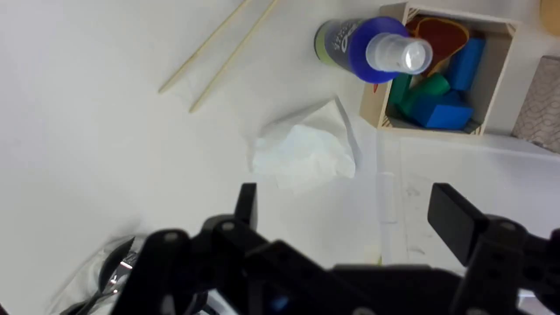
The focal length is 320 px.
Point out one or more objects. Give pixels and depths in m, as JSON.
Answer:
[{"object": "table", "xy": [123, 166], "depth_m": 0.411}, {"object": "thin white towel", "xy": [304, 151], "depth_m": 0.431}, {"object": "sticks", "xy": [232, 56], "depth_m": 0.371}, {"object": "bottle", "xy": [369, 50], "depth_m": 0.245}]

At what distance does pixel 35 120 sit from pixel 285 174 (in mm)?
308

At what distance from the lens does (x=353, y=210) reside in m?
0.479

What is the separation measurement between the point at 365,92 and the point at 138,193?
324 mm

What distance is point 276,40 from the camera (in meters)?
0.374

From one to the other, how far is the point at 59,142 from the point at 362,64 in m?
0.366

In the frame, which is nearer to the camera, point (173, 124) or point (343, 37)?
point (343, 37)

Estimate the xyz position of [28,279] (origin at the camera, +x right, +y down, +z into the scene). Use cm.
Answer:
(-36.1, 17.2, 45.7)

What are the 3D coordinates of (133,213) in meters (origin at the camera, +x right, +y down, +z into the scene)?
(-0.203, 0.075, 0.438)

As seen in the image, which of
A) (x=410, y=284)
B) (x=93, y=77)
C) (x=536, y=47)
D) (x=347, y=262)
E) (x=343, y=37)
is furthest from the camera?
(x=347, y=262)

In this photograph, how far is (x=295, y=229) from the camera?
480 millimetres

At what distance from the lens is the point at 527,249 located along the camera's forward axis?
0.351 ft

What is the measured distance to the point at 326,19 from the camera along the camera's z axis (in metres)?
0.372

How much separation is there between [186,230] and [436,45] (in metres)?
0.404

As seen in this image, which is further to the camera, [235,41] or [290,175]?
[290,175]

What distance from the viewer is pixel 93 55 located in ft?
1.176

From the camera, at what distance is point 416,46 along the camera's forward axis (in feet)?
0.688

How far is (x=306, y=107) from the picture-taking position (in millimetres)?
410
